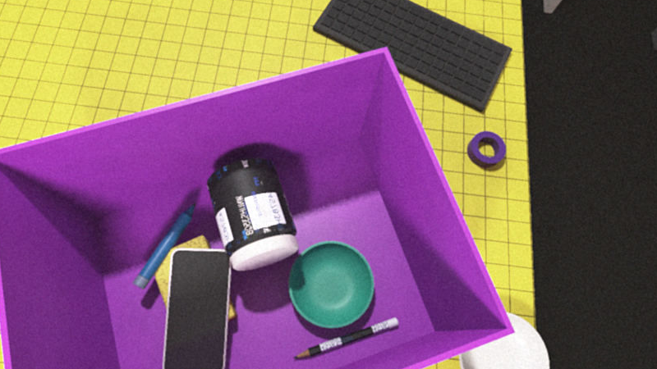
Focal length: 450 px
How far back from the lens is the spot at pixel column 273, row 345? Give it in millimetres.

The depth is 570 millimeters.

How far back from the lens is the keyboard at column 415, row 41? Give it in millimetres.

The depth is 716 millimeters.

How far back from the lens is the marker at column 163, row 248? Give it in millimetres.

The depth is 557 millimeters.

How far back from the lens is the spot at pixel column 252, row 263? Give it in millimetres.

The depth is 529 millimeters.

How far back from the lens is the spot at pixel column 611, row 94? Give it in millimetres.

The depth is 1810 millimeters.

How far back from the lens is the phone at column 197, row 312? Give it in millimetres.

The depth is 532 millimeters.

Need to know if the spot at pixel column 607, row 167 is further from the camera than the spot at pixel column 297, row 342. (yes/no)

yes

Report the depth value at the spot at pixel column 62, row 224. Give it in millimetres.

511 millimeters.

